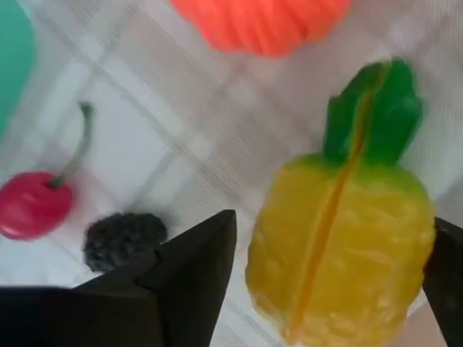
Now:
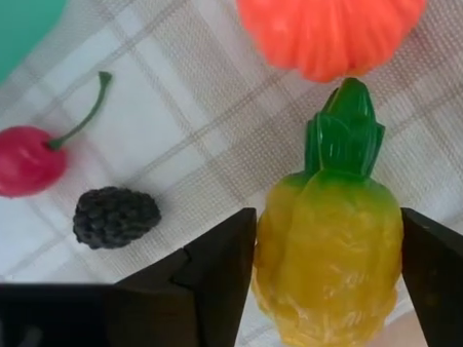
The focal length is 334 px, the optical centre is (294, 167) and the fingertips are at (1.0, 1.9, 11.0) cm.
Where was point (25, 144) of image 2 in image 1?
[28, 189]
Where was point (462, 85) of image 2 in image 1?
[444, 20]
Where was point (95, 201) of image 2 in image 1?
[100, 230]
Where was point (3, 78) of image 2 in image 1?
[3, 128]
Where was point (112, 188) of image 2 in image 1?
[116, 214]
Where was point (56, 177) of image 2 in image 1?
[66, 213]
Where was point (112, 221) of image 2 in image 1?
[116, 246]
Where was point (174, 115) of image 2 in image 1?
[155, 128]
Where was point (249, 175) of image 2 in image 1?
[240, 173]
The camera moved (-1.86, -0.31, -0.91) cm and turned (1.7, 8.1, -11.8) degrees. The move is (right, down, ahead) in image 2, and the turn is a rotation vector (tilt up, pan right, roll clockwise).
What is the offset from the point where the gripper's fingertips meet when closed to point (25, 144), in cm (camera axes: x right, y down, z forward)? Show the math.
In image 1: (28, 189)
Lens distortion: small
Without the rotation = (28, 189) rotated by (-1.7, -8.1, 11.8) degrees = (-59, 135)
Disparity in x = -59 - 25 = -84 px
Pixels from centre = -59 - 294 = -353 px
Depth = (focal length · move right - pixels from centre · move ahead) / disparity = (334 · (-1.86) - (-353) · (-0.91)) / (-84) = (-621.24 - 321.23) / (-84) = -942.47 / (-84) = 11.2 cm
Right of the camera ≈ -9.2 cm
Down from the camera ≈ -0.8 cm
From the fingertips = (right, down, depth) - fingertips = (-9.2, -0.8, 11.2) - (1.0, 1.9, 11.0) = (-10.2, -2.7, 0.2) cm
Would the fingertips close on that exact spot? no
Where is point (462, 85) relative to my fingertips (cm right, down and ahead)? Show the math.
In image 1: (444, 20)
Lens distortion: small
Without the rotation = (444, 20) rotated by (-1.7, -8.1, 11.8) degrees = (413, 66)
Disparity in x = 413 - 462 = -49 px
Pixels from centre = 413 - 294 = 119 px
Depth = (focal length · move right - pixels from centre · move ahead) / disparity = (334 · (-1.86) - 119 · (-0.91)) / (-49) = (-621.24 - (-108.29)) / (-49) = -512.95 / (-49) = 10.5 cm
Right of the camera = (x - centre x) · depth / focal length = (462 - 294) · 10.5 / 334 = 5.3 cm
Down from the camera = (y - centre y) · depth / focal length = (85 - 167) · 10.5 / 334 = -2.6 cm
From the fingertips = (right, down, depth) - fingertips = (5.3, -2.6, 10.5) - (1.0, 1.9, 11.0) = (4.3, -4.5, -0.5) cm
Would the fingertips close on that exact spot? no
